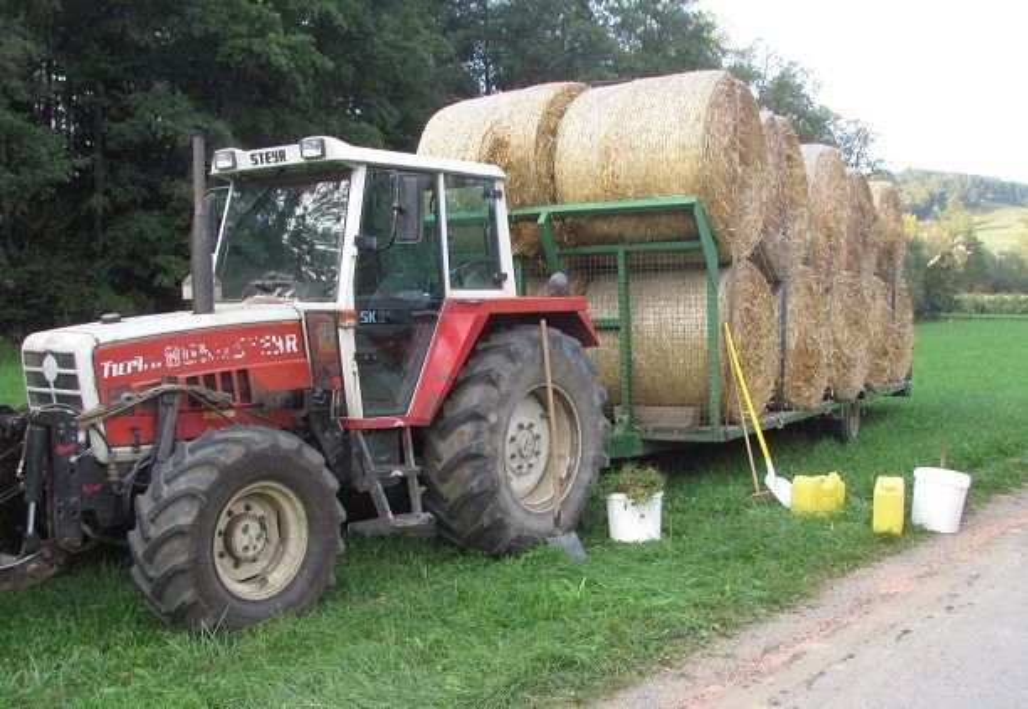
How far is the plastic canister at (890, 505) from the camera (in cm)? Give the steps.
Opposite edges: (890, 475), (887, 535)
True size: about 38.8 cm
Apparent size = sqrt((890 - 887)^2 + (535 - 475)^2) = 60 px
Focal length: about 1030 px
Depth = focal length * true size / apparent size = 1030 * 38.8 / 60 = 666.1 cm
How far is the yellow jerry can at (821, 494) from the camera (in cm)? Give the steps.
Opposite edges: (791, 493), (846, 493)
True size: about 37.5 cm
Apparent size = 846 - 791 = 55 px
Depth = focal length * true size / apparent size = 1030 * 37.5 / 55 = 702.3 cm
